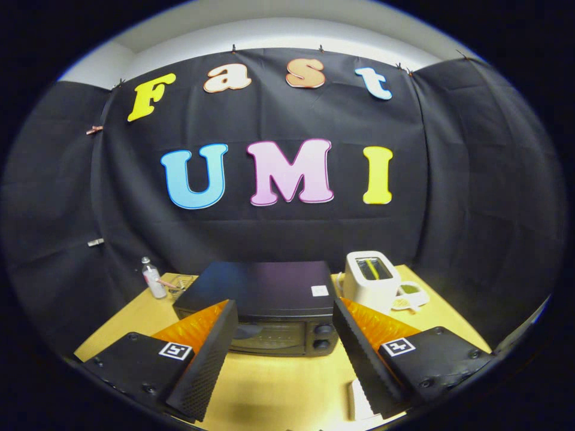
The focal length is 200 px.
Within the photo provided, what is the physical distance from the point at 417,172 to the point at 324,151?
0.559 m

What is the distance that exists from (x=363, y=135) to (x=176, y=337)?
102.2cm

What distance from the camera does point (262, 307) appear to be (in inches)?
11.90

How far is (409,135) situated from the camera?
2.804ft

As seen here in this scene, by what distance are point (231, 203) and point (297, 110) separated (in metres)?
0.585

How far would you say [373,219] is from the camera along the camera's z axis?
0.890 m

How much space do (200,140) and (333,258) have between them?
0.881 m

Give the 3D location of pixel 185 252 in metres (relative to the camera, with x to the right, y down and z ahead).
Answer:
(-0.480, 0.195, 0.821)

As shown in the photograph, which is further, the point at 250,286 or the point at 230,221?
the point at 230,221

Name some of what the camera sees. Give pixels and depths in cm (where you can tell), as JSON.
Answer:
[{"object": "small clear bottle", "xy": [153, 279]}, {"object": "white pop-up toaster", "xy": [370, 278], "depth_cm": 44.6}, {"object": "black box-shaped toaster oven", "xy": [264, 293], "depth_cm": 34.7}, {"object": "small white plate", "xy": [412, 297], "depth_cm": 47.4}, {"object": "wooden table", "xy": [276, 383]}]

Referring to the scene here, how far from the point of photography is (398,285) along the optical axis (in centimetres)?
41.6

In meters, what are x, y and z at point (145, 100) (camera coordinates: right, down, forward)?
(-0.758, -0.736, 0.662)

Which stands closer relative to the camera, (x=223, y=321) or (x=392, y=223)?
(x=223, y=321)

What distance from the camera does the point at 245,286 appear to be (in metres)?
0.375

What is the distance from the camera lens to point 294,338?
303 millimetres

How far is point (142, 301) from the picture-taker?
0.514 meters

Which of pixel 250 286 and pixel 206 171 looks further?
pixel 206 171

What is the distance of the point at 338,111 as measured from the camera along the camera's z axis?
813mm
